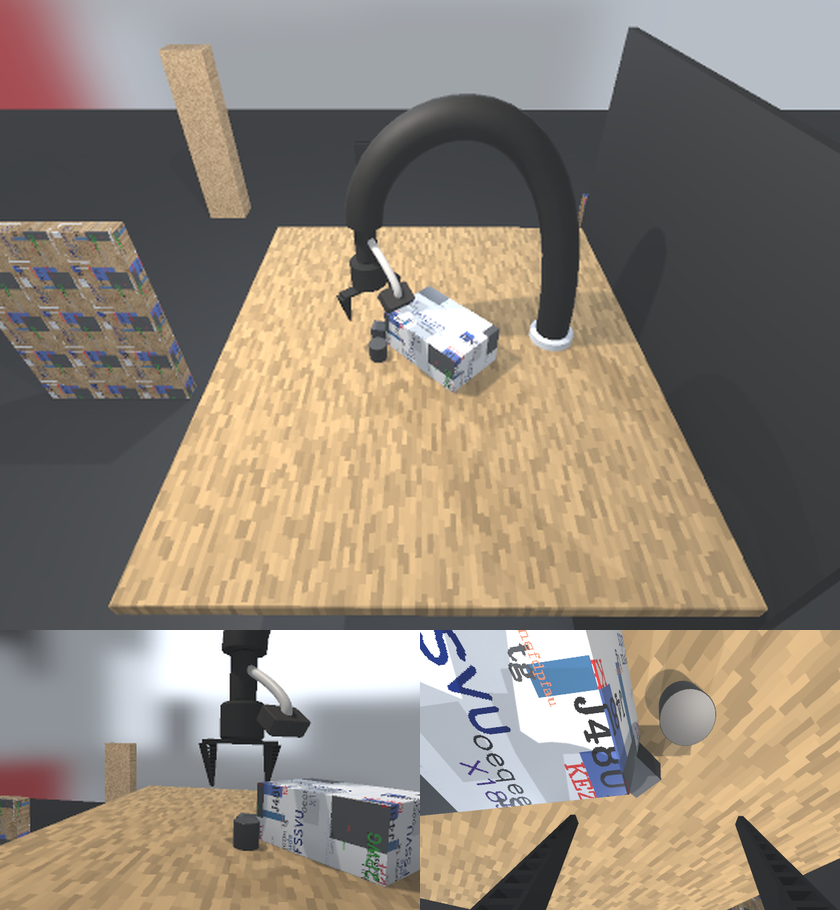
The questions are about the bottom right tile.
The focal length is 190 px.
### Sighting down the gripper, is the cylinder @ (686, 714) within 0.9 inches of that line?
no

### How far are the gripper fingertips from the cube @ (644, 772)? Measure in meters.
0.051 meters

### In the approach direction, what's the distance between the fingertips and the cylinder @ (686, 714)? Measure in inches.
1.7 inches

